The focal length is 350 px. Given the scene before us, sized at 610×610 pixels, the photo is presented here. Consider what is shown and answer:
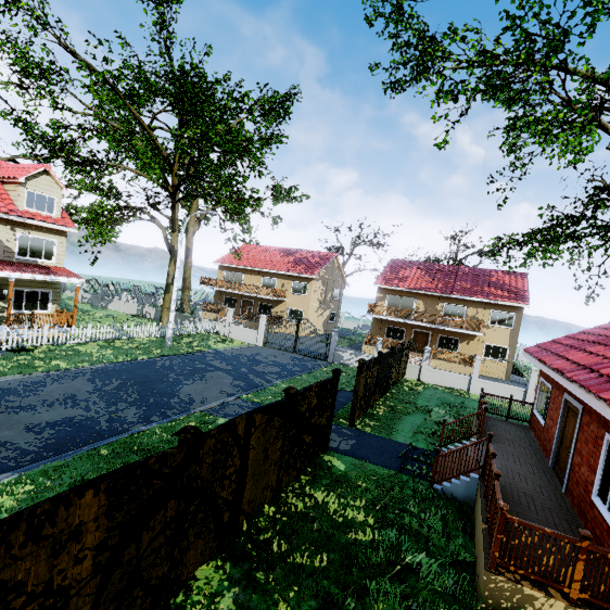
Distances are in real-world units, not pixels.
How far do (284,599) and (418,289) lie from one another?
1179 inches

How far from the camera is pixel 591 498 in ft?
22.1

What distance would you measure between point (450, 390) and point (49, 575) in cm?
2151

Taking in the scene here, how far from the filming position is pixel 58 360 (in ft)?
52.8

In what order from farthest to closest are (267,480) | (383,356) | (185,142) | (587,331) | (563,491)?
(185,142), (383,356), (587,331), (563,491), (267,480)

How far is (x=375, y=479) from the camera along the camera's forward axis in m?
9.17

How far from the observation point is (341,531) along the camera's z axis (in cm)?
688

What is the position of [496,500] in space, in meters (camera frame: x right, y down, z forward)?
(3.46, 3.53, 5.93)

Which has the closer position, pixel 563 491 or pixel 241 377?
pixel 563 491

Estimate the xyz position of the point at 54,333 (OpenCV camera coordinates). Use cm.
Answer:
(-1401, 169, 2023)

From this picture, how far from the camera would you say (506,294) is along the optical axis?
29.9 m

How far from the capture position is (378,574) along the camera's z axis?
588cm

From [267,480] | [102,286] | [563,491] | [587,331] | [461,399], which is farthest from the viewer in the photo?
[102,286]

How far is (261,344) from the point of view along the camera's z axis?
28.5m

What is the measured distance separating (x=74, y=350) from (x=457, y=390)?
22415 mm

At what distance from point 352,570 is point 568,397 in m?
7.61

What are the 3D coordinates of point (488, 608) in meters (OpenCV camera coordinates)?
(2.84, 4.67, 5.01)

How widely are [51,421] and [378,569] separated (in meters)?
10.0

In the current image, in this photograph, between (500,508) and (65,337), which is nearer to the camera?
(500,508)

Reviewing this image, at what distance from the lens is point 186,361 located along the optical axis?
19.8 m

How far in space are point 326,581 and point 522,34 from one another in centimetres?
1943

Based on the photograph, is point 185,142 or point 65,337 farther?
point 65,337

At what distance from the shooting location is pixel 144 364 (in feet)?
59.8
